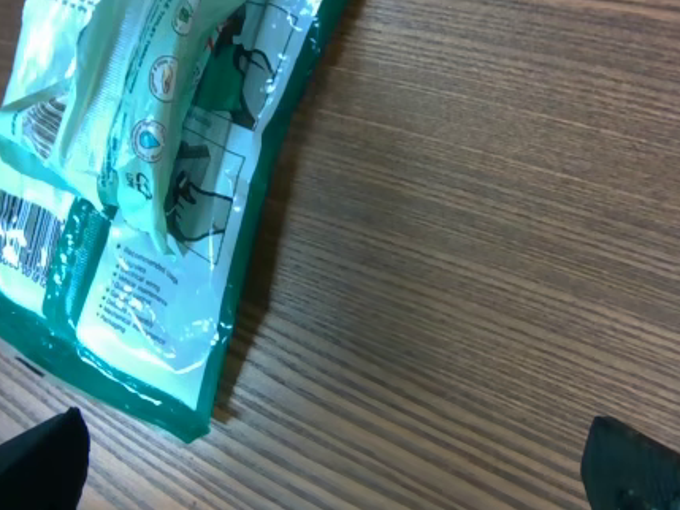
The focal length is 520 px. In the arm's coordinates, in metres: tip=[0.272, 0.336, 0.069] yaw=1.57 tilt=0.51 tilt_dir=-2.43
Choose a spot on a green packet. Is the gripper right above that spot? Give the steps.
Green packet: pixel (110, 311)
Going straight down, the gripper lands at: (420, 347)
Offset right in the image ≈ -0.121 m
Offset up in the image ≈ 0.006 m
Image right, in the arm's axes = (cos(yaw), sin(yaw)) = (cos(1.57), sin(1.57)) = (0.001, 1.000)
Image up, in the arm's axes = (-sin(yaw), cos(yaw)) = (-1.000, 0.001)
Move = offset right · image right + offset up · image up = -0.121 · (0.001, 1.000) + 0.006 · (-1.000, 0.001) = (-0.006, -0.121) m
New position = tip + move = (0.272, 0.336) + (-0.006, -0.121) = (0.266, 0.215) m
Length of the move = √((-0.006)² + (-0.121)²) = 0.121 m
Lined up (within 0.02 m)? 0.121 ≥ 0.02, so no
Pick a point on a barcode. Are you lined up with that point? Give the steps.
Barcode: pixel (26, 228)
Going straight down, the gripper lands at: (420, 347)
Offset right in the image ≈ -0.163 m
Offset up in the image ≈ 0.038 m
Image right, in the arm's axes = (cos(yaw), sin(yaw)) = (cos(1.57), sin(1.57)) = (0.001, 1.000)
Image up, in the arm's axes = (-sin(yaw), cos(yaw)) = (-1.000, 0.001)
Move = offset right · image right + offset up · image up = -0.163 · (0.001, 1.000) + 0.038 · (-1.000, 0.001) = (-0.038, -0.163) m
New position = tip + move = (0.272, 0.336) + (-0.038, -0.163) = (0.234, 0.173) m
Length of the move = √((-0.038)² + (-0.163)²) = 0.167 m
Lined up (within 0.02 m)? 0.167 ≥ 0.02, so no
